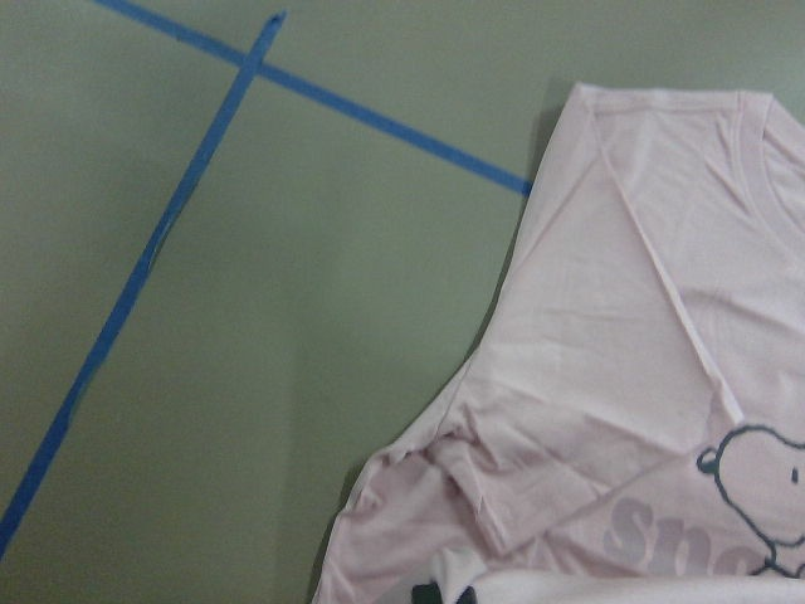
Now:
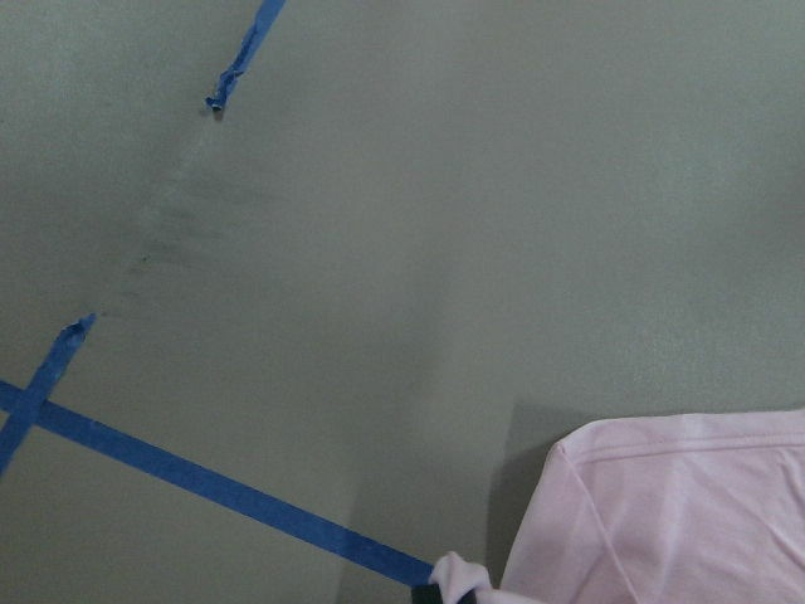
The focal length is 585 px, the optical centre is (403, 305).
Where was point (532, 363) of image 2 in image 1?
[562, 56]
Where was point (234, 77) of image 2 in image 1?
out of view
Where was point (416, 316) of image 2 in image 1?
[489, 23]
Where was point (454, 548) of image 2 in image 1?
[509, 156]
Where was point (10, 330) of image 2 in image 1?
[235, 19]
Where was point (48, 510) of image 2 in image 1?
[269, 122]
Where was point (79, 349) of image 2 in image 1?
[279, 31]
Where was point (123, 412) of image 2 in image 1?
[309, 70]
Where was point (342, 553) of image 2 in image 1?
[443, 155]
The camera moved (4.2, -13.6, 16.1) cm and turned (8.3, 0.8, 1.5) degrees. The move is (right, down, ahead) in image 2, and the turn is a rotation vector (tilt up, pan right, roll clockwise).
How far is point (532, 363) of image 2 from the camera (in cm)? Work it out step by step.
In image 1: (562, 56)
Lens distortion: small
With the camera's turn undone = (562, 56) rotated by (-8.3, -0.8, -1.5) degrees = (541, 148)
Parallax in y = 148 - 363 = -215 px
Pixels from centre = 148 - 305 = -157 px
Depth = (focal length · move down - pixels from centre · move ahead) / parallax = (585 · (-13.6) - (-157) · 16.1) / (-215) = (-7956 - (-2527.7)) / (-215) = -5428.3 / (-215) = 25.2 cm
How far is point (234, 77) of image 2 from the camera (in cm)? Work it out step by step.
In image 1: out of view, so can't triangulate
Depth by eye ≈ 28.0 cm
